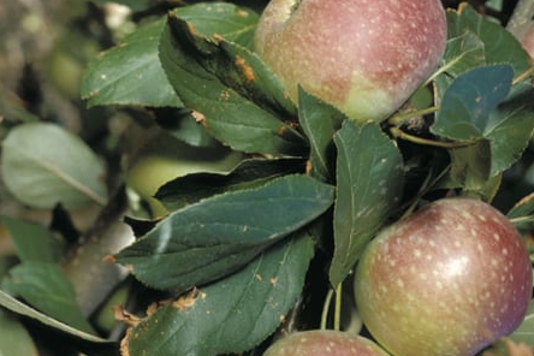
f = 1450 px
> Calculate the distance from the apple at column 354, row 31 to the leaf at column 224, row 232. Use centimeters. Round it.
9
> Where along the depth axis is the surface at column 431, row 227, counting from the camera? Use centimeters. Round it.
58
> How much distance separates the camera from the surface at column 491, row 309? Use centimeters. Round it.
58
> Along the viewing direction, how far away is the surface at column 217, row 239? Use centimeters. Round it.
56
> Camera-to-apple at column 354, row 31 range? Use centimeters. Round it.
57
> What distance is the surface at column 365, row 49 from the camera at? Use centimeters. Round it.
57
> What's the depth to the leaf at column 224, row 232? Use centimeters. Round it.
55
